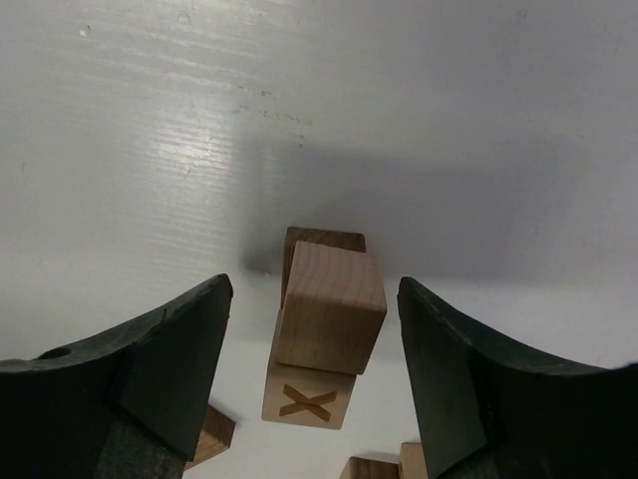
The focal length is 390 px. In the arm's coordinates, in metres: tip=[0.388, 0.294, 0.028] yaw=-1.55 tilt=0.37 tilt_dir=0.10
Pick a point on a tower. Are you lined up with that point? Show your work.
Tower: at (329, 309)
Going straight down, the gripper lands at: (313, 286)
Gap right in the image ~ 0.007 m
Gap up in the image ~ 0.014 m, ignoring height (the point only appears below the landing spot because of the viewpoint)
Image right, in the arm's axes = (cos(yaw), sin(yaw)) = (cos(-1.55), sin(-1.55)) = (0.021, -1.000)
Image up, in the arm's axes = (-sin(yaw), cos(yaw)) = (1.000, 0.021)
Move = gap right * image right + gap up * image up = 0.007 * (0.021, -1.000) + 0.014 * (1.000, 0.021) = (0.014, -0.007) m
Target = tip + move = (0.388, 0.294) + (0.014, -0.007) = (0.402, 0.287) m
Distance to move = sqrt(0.014**2 + (-0.007)**2) = 0.016 m
Lined up (within 0.02 m)? 0.016 < 0.02, so yes
